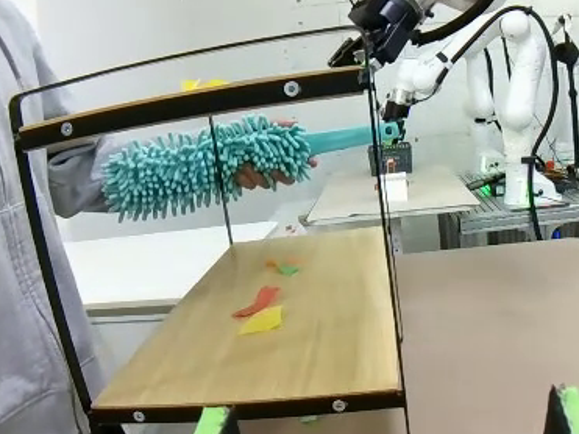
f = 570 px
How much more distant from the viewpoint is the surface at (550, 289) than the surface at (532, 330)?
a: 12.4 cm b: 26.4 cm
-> a
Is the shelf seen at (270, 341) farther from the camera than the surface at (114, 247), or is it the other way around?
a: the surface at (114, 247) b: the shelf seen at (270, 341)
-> a
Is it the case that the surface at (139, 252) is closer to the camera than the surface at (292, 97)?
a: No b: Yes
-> a
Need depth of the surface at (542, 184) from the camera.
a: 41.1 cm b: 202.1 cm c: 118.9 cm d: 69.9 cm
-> b
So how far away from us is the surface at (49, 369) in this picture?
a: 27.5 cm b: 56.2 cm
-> b
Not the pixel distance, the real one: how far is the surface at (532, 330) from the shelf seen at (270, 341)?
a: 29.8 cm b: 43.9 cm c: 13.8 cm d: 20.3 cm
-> b
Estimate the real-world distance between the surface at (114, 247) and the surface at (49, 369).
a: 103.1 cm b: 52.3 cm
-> a
